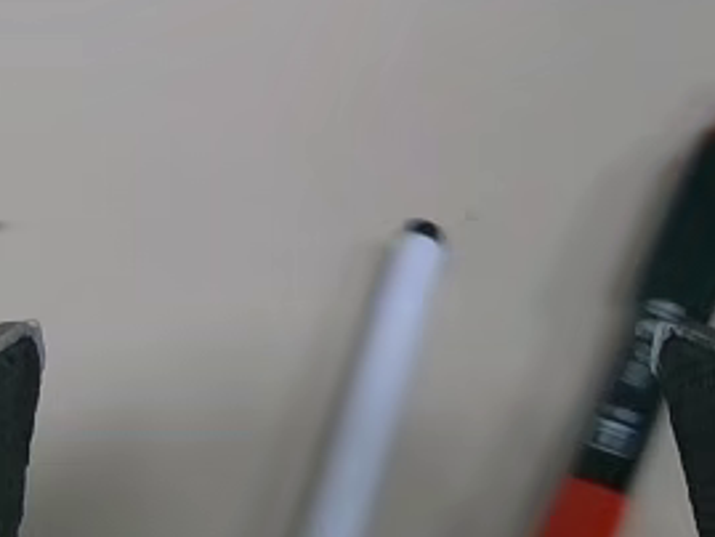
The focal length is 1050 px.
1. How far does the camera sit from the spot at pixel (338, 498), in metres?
0.154 m
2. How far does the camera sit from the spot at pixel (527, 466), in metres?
0.161 m
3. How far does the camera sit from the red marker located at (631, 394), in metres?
0.163 m
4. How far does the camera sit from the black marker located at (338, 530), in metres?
0.151 m
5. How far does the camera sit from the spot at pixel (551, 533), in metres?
0.148 m
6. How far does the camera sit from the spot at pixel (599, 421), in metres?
0.160 m
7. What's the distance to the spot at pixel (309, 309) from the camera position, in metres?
0.182 m
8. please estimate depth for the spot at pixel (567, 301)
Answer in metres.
0.181 m
